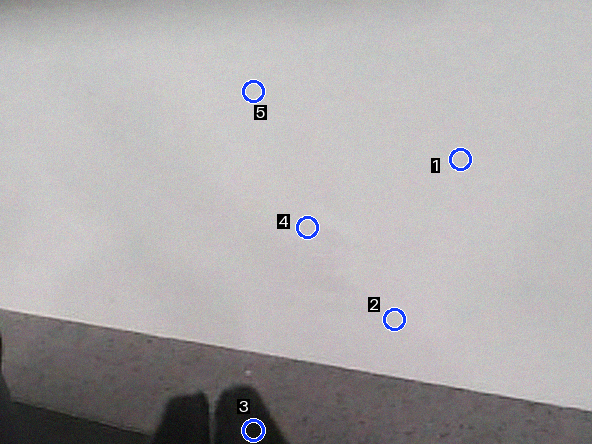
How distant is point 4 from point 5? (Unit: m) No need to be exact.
Roughly 0.09 m

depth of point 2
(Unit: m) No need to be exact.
Roughly 0.54 m

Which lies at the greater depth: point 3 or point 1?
Point 1

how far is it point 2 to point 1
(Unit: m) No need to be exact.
Roughly 0.12 m

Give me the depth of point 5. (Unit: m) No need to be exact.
Roughly 0.52 m

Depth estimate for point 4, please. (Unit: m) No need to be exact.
Roughly 0.54 m

